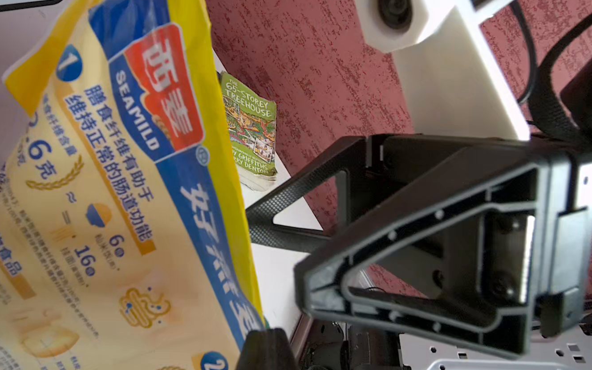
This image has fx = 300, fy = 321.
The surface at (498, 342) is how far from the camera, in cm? 11.2
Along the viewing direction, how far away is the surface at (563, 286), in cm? 11.6
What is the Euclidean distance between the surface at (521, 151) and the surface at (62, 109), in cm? 15.6
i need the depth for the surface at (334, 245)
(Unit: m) 0.097
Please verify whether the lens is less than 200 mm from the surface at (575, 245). yes
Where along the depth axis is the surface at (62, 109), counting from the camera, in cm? 10.1
